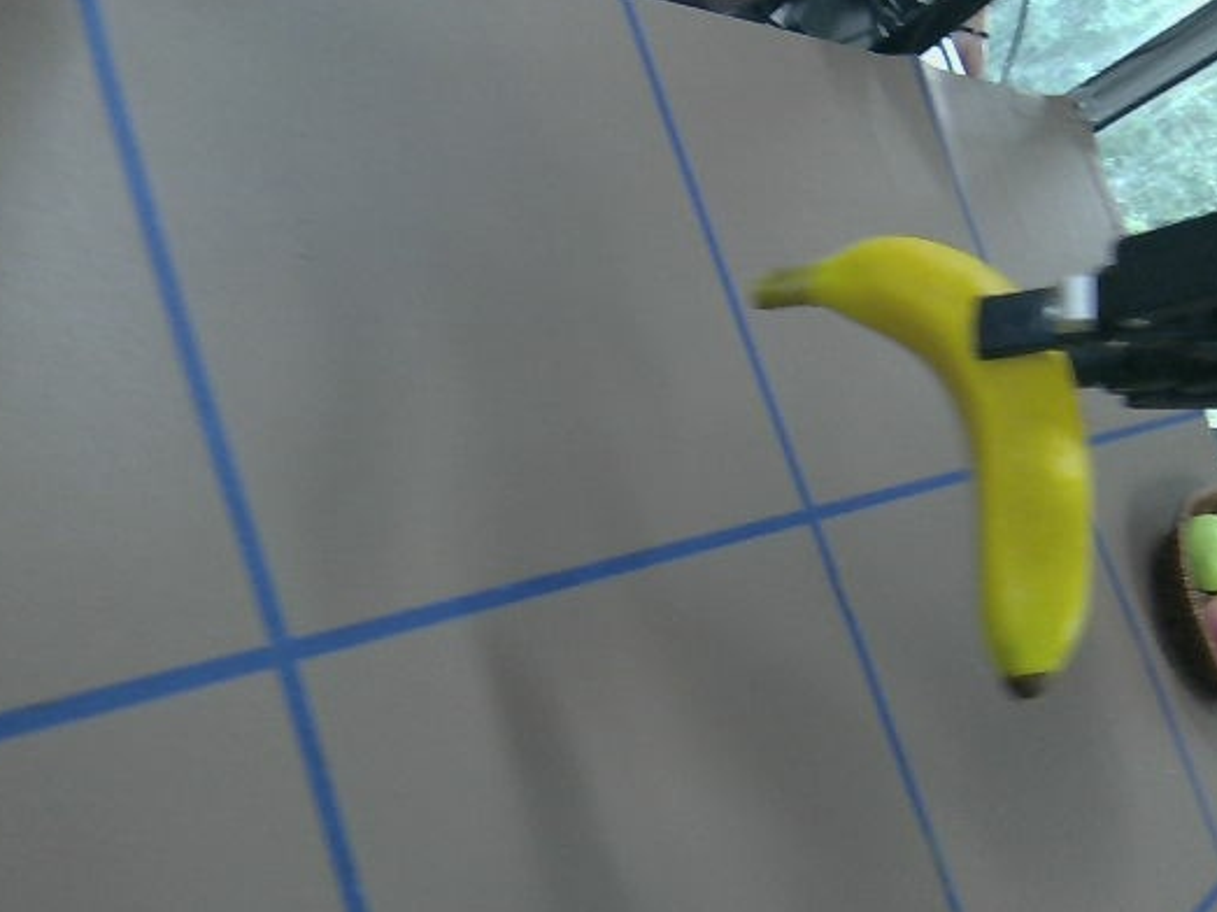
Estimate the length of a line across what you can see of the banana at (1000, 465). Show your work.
Actual span ≈ 16.3 cm
Edge pixels: (855, 247), (1088, 597)
Span in pixels = √((1088 - 855)² + (597 - 247)²) = 420 px
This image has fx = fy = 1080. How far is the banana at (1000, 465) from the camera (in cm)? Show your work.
Depth = focal length × actual span / span in pixels = 1080 × 16.3 / 420 = 41.9 cm
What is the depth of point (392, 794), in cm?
46.4
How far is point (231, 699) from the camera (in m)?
0.434
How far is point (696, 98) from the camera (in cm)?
77.2
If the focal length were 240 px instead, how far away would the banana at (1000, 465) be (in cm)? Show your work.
Depth = focal length × actual span / span in pixels = 240 × 16.3 / 420 = 9.3 cm
